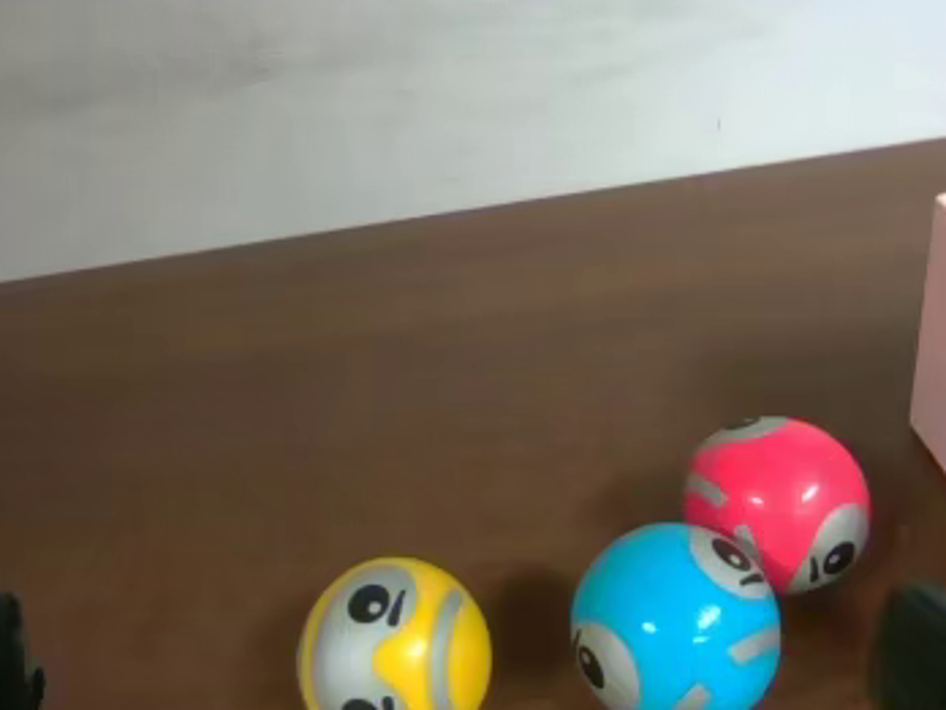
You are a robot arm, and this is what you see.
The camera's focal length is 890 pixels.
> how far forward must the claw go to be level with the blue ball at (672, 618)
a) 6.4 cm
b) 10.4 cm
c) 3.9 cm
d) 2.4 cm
b
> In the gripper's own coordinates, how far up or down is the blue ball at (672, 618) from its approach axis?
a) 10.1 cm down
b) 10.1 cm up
a
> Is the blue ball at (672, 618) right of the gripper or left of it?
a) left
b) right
b
